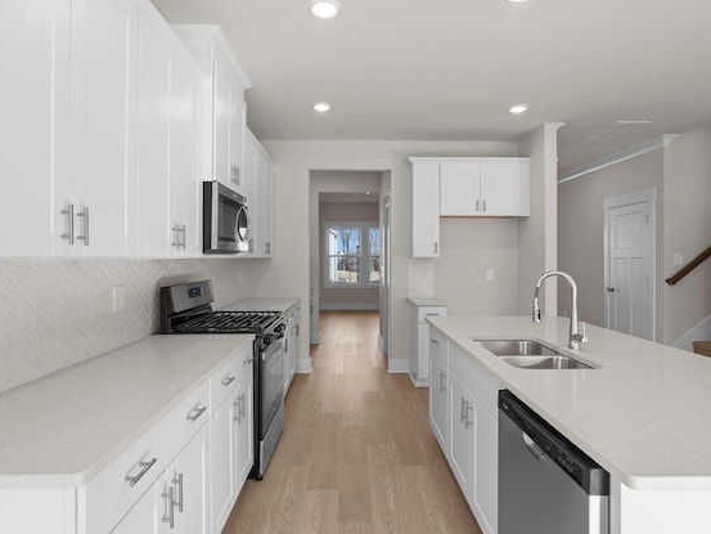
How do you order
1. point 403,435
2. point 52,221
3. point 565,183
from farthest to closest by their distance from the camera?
point 565,183 > point 403,435 > point 52,221

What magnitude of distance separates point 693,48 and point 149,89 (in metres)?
3.23

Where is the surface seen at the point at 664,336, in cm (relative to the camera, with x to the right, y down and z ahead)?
(349, 78, 535)

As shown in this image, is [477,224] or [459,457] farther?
[477,224]

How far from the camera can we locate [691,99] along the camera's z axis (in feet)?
13.0

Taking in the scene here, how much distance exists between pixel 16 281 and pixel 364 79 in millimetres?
2607

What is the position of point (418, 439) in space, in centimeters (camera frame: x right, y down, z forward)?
(45, 123, 339)

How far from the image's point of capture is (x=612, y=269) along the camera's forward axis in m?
6.46

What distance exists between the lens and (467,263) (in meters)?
5.42

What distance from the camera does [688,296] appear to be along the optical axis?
17.3ft

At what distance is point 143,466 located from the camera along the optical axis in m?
1.29

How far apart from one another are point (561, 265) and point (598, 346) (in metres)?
6.30

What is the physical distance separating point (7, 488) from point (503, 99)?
3942 millimetres

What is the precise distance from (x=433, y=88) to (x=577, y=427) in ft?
9.67

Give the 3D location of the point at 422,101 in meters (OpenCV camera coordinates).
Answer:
(0.56, -1.38, 3.88)

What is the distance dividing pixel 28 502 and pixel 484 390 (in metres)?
1.62

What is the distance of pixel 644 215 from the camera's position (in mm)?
5707

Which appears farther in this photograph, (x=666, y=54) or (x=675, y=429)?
(x=666, y=54)

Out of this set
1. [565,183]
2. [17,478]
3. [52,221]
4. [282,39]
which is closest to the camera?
[17,478]

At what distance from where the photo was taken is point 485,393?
203 centimetres

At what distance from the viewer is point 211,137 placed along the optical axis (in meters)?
2.59

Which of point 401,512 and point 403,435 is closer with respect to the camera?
point 401,512

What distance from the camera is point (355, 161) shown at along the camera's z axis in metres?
5.27
